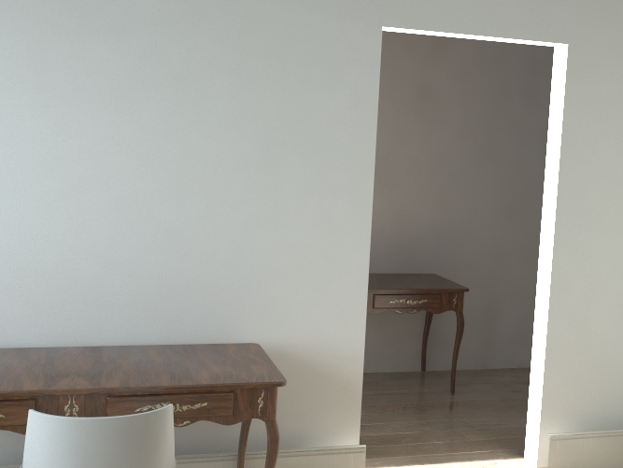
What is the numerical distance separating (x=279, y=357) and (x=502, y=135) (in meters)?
2.65

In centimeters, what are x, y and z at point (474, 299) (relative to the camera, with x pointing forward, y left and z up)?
(557, -110, -44)

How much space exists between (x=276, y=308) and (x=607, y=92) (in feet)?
6.04

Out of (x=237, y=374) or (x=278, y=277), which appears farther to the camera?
(x=278, y=277)

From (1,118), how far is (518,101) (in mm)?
3471

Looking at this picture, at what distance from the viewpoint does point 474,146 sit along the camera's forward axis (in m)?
5.43

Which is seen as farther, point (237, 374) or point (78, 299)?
point (78, 299)

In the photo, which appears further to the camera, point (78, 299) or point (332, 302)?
point (332, 302)

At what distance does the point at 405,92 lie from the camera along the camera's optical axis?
5264mm

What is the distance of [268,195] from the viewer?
11.4 ft

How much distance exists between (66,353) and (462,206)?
3067 millimetres

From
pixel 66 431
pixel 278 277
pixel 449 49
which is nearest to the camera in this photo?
pixel 66 431

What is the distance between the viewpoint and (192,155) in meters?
3.37

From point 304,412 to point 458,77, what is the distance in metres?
2.67

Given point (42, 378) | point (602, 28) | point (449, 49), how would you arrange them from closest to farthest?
point (42, 378) < point (602, 28) < point (449, 49)

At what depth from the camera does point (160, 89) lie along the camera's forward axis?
330cm

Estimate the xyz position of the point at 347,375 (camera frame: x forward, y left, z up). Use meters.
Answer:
(3.66, -0.16, -0.62)

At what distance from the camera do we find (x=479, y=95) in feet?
17.7

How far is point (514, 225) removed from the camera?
5575 millimetres

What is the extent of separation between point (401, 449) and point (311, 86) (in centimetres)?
187

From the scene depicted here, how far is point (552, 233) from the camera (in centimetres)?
384

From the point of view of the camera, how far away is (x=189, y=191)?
3.38m

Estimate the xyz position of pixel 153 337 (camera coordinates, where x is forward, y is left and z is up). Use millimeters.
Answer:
(3421, 643, -422)
